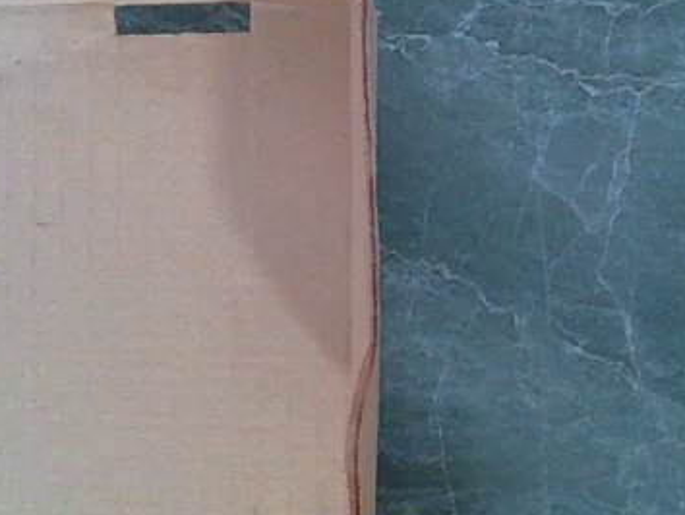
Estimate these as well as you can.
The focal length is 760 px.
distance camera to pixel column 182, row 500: 0.115 metres.
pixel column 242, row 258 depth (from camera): 0.117 metres.
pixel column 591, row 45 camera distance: 0.158 metres.
